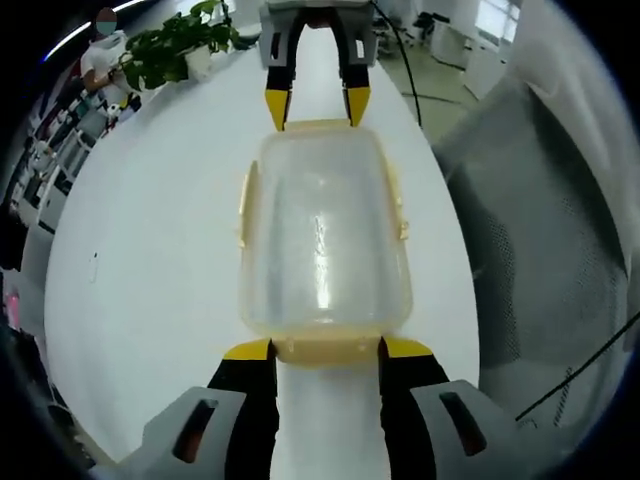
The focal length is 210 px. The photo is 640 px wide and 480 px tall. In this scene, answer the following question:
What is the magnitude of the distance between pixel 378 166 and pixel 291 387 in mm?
250

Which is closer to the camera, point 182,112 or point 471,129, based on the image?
point 471,129

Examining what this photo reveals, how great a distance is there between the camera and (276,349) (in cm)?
10.9

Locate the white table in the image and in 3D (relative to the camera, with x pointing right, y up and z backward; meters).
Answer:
[150, 260], at (-0.232, -0.026, -0.211)

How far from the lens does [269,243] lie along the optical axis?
20.5 centimetres

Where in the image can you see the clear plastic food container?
[323,235]

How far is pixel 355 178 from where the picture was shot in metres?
0.23

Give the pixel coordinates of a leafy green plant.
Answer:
[175, 44]

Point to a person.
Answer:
(100, 55)

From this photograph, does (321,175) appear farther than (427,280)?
Yes

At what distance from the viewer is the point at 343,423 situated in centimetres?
14.4

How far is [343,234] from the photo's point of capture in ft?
0.68

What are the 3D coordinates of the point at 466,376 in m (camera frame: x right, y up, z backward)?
(0.148, -0.142, -0.151)

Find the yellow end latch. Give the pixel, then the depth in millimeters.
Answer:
[325, 350], 113 millimeters

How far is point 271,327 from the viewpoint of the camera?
0.18 meters

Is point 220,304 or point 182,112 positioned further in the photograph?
point 182,112

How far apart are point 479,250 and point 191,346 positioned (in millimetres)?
352

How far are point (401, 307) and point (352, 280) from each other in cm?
5.3

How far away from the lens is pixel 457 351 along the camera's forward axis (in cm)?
16.3

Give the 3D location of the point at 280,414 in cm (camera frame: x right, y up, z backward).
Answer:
(-4.2, -16.5, -14.8)

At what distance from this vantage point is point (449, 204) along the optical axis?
22.4cm

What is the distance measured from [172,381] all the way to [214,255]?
166 millimetres
